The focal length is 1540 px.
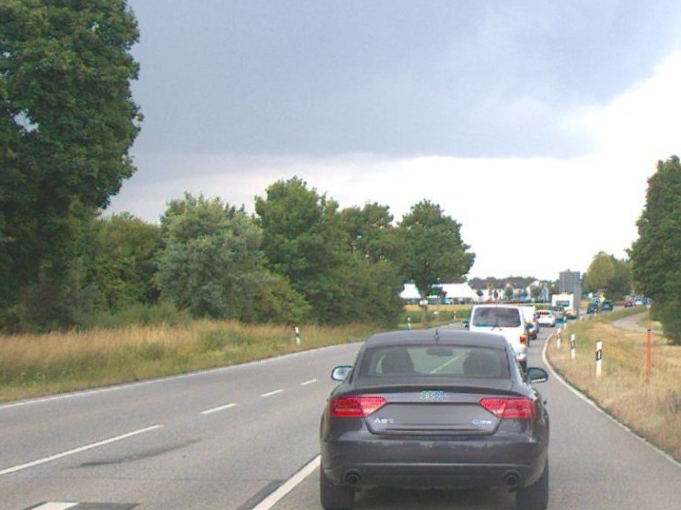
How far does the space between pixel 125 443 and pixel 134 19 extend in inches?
824

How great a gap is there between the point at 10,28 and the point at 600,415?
1693cm

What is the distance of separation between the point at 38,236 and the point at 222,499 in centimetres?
3026

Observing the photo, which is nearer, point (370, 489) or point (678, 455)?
point (370, 489)

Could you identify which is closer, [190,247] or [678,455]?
[678,455]

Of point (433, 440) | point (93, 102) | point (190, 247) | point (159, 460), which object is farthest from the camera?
point (190, 247)

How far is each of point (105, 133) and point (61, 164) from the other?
1.53 metres

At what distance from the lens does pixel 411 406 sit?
11158 mm

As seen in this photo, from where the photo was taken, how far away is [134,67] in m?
38.7

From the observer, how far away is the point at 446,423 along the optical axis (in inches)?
441

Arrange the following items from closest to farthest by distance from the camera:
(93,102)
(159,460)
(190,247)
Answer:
(159,460)
(93,102)
(190,247)

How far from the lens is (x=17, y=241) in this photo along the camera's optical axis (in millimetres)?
44829

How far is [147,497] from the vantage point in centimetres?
1325

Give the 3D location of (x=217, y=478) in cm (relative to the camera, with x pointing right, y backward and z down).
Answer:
(-117, -1491, 204)

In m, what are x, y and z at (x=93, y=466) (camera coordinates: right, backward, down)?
(-2.54, -16.27, 2.10)

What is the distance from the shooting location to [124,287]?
71.3 metres

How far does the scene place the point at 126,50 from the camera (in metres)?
37.9

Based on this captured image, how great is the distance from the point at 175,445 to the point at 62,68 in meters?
18.2

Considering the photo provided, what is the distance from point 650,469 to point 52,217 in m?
26.4

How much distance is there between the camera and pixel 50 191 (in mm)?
37330

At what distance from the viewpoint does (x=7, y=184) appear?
35882mm

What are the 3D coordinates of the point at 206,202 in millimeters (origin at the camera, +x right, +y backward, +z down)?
(-6436, -76168, -2414)
